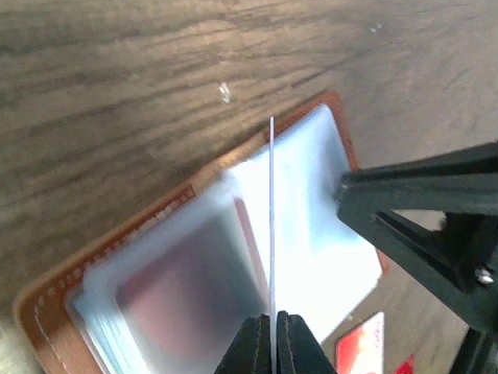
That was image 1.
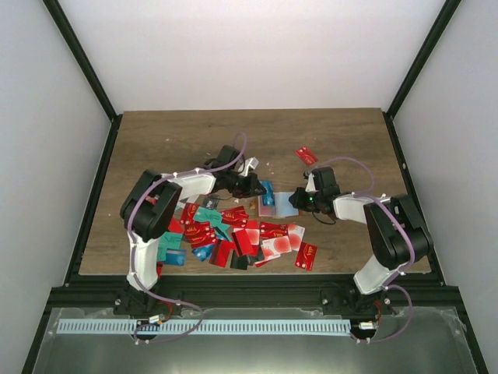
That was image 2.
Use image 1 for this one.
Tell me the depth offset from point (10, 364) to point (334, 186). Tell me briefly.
Close to 9.0 centimetres.
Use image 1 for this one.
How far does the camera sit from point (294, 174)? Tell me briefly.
I'd estimate 16.9 centimetres.
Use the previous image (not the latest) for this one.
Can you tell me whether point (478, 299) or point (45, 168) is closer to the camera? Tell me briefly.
The closer one is point (45, 168).
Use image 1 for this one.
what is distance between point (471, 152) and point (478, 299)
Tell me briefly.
Around 6.4 centimetres, point to point.
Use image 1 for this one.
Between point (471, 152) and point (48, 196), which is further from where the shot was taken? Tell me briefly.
Point (471, 152) lies farther out.
